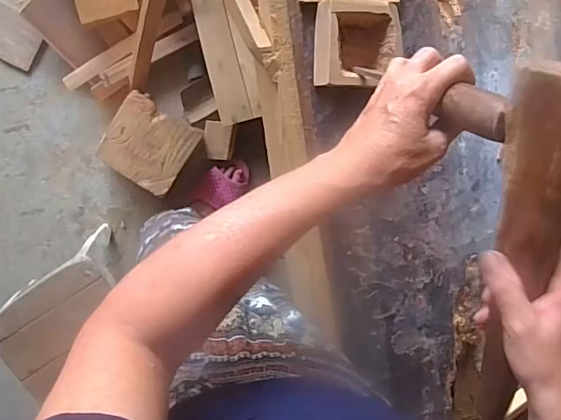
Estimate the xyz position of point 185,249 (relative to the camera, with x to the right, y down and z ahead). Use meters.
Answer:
(-0.063, 0.025, 0.332)

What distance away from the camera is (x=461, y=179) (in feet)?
2.057

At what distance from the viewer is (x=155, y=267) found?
0.326 m

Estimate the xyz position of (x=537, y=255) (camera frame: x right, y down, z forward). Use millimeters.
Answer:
(175, 32, 319)

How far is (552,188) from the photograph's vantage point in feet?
0.954

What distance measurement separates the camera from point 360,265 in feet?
2.047

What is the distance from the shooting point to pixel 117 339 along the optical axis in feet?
0.940

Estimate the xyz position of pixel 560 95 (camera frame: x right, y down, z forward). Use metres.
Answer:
(0.161, -0.068, 0.260)

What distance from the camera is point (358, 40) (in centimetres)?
53.1

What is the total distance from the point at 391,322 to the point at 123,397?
466 mm

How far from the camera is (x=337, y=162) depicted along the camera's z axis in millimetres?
363

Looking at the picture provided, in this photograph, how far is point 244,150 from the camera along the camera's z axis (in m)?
1.223

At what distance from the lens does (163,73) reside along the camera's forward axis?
1.175 m

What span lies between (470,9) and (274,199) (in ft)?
1.393

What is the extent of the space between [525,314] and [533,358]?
0.033m
